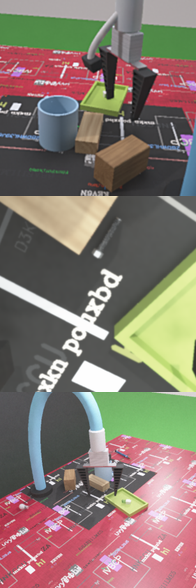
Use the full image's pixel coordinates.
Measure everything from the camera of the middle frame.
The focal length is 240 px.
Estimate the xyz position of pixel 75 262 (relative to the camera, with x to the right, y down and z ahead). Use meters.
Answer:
(-0.011, -0.016, 0.129)

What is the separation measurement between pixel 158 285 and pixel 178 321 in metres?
0.024

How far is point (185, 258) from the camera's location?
12.4 cm

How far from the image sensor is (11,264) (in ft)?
0.434

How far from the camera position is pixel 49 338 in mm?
147

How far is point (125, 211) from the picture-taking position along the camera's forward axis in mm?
119

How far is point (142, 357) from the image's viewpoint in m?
0.132

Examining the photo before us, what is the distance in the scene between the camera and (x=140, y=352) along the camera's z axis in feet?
0.428

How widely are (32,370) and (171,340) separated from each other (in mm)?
89

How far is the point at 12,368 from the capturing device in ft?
0.410

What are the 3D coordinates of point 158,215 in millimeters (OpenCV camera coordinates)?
(30, -39, 118)

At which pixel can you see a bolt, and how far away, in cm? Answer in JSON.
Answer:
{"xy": [105, 240], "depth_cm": 12.1}

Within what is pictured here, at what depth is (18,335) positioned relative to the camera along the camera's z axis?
0.483 feet
